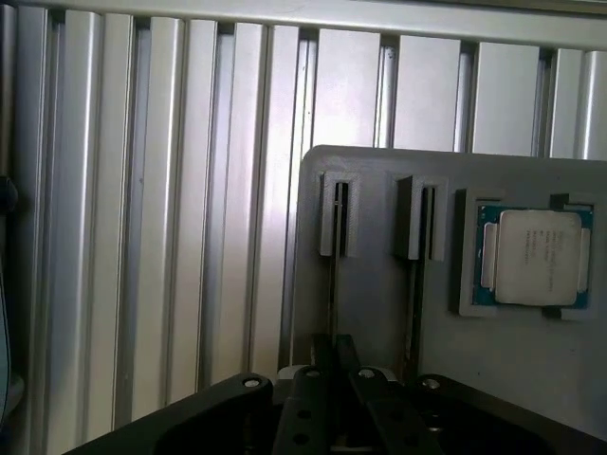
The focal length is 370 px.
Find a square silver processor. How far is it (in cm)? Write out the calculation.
Pixel: (534, 256)
Opposite edges: (535, 305), (540, 210)
Size in pixels = √((540 − 535)² + (305 − 210)²) = 95 px
Physical size ≈ 4.2 cm
Depth = focal length × physical size / size in pixels = 370 × 4.2 / 95 = 16.4 cm
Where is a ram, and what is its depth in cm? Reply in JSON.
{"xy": [332, 284], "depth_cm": 17.2}
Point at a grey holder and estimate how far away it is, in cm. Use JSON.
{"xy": [378, 322], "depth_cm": 17.6}
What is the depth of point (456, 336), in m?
0.177
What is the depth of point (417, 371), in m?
0.170
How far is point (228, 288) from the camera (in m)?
0.182
